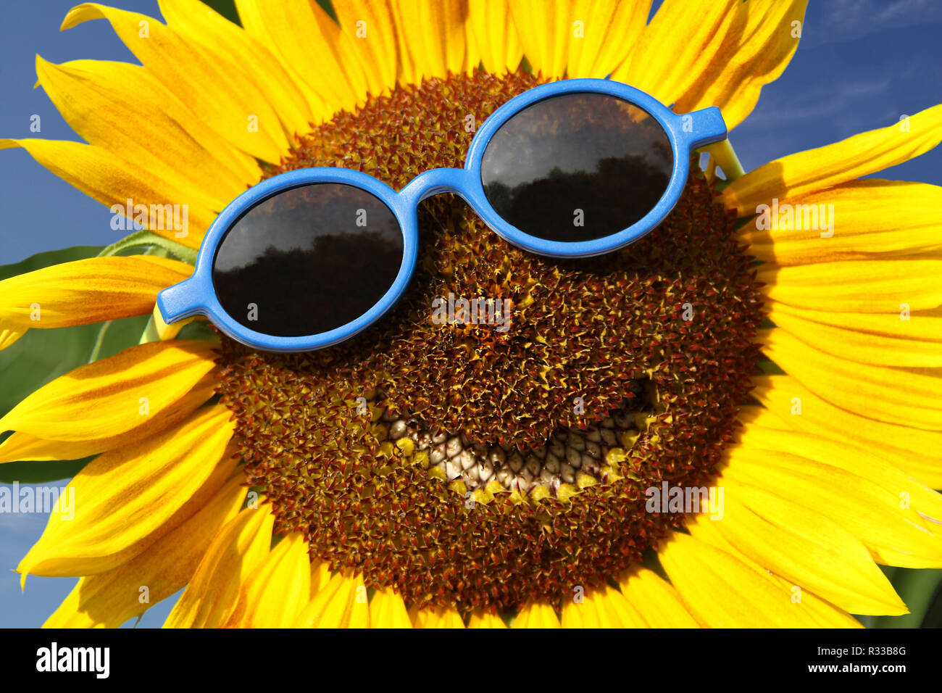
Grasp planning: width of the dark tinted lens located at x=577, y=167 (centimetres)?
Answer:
4.2 centimetres
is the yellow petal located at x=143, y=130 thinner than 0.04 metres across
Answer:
Yes
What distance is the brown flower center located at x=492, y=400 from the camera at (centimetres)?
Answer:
22.9 centimetres
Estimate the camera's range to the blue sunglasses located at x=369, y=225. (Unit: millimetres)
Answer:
221 millimetres
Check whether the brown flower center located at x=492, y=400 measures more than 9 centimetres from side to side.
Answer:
Yes
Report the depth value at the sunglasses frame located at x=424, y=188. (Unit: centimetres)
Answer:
21.9 centimetres
